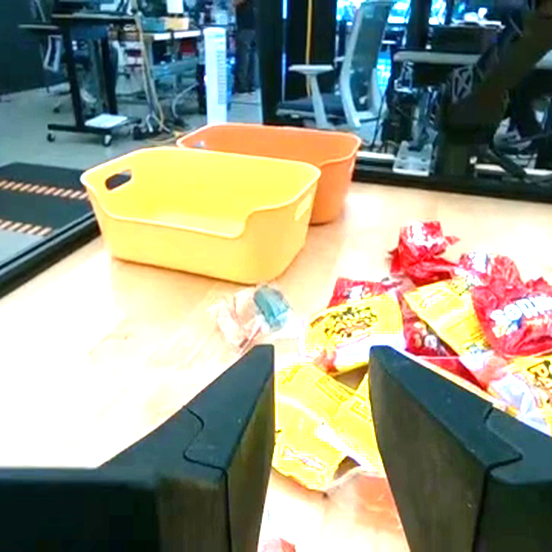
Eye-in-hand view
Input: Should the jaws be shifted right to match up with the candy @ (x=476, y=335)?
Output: Yes
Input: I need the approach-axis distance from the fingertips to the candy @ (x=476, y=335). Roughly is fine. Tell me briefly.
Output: The approach-axis offset between the TCP and the candy @ (x=476, y=335) is 0.20 meters.
